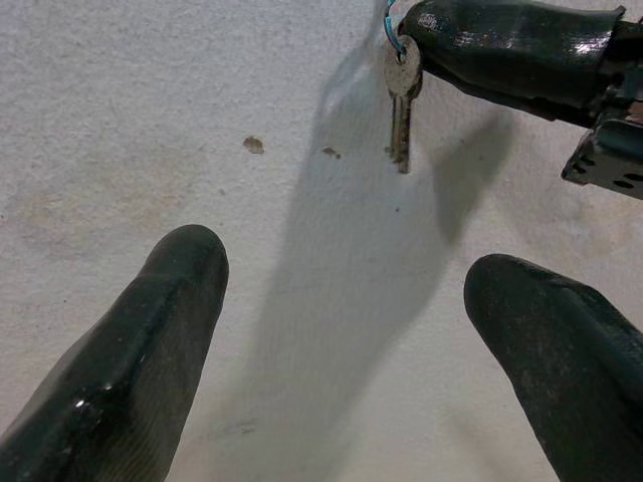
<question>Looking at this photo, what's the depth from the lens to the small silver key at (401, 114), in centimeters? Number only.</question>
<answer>16.1</answer>
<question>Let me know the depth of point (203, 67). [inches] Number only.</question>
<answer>5.5</answer>
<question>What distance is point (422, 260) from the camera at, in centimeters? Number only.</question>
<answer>21.1</answer>
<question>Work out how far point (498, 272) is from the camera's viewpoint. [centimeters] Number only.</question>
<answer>9.2</answer>
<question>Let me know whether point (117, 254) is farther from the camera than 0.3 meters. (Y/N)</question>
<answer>N</answer>
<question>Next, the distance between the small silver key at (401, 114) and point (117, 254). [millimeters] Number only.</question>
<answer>128</answer>
